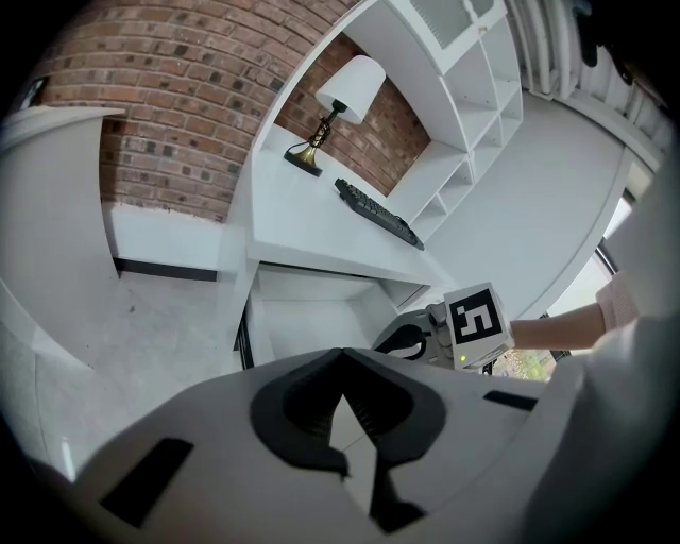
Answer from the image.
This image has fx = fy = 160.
**Question:** I'd like the distance from the camera to the drawer seen at (309,320). I need it in mm.
**Answer:** 319

**Question:** What's the distance from my viewpoint to point (337,282)? I need it in mm.
**Answer:** 349

**Question:** Checking: how far is point (293,354) from my camera right now? I need it in mm.
**Answer:** 246

**Question:** Can you tell me which is farther away, point (408,293) or point (474,276)?
**Answer:** point (474,276)

